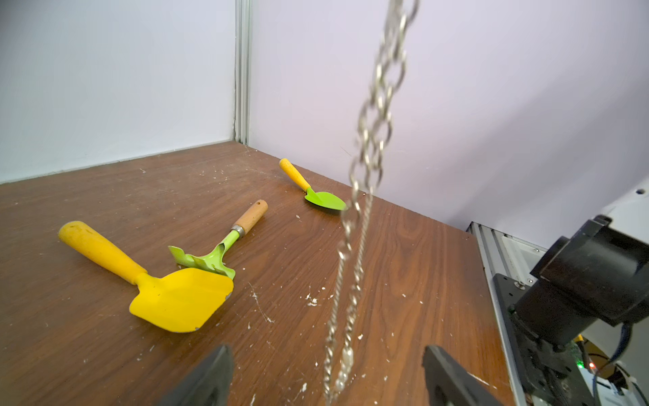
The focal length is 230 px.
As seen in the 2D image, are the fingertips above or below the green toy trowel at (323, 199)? In the 2D image, the fingertips are below the green toy trowel at (323, 199).
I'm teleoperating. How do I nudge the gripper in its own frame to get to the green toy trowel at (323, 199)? Shift 0.003 m to the left, 0.098 m down and 0.383 m forward.
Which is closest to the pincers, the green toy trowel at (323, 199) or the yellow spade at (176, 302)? The answer is the yellow spade.
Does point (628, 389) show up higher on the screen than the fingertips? No.
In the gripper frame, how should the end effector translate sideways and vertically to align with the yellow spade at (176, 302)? The sideways and vertical offset from the gripper's axis to the yellow spade at (176, 302) is 0.149 m to the left and 0.086 m down.
